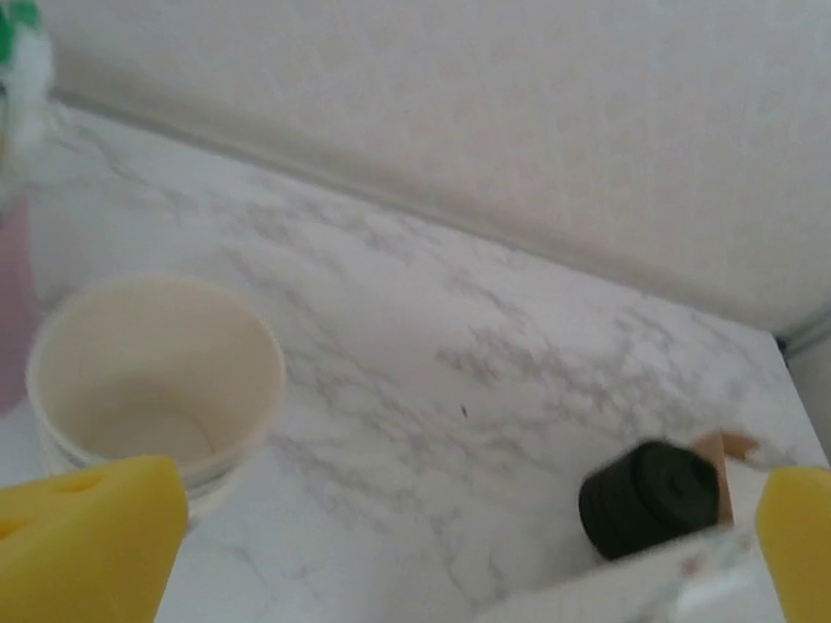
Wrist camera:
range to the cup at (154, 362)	26cm
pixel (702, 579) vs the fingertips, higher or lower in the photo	Lower
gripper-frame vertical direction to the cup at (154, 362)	Down
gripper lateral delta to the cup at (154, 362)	Left: 15cm
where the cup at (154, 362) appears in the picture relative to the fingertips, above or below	Above
